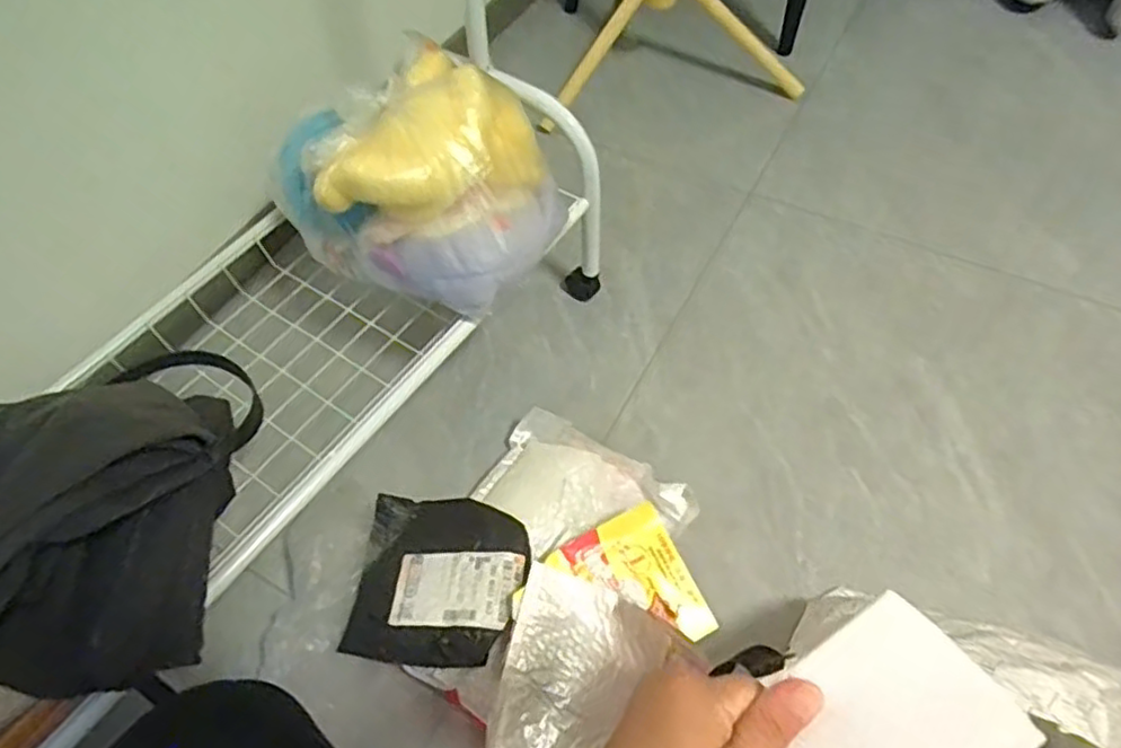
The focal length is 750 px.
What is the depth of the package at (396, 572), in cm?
73.6
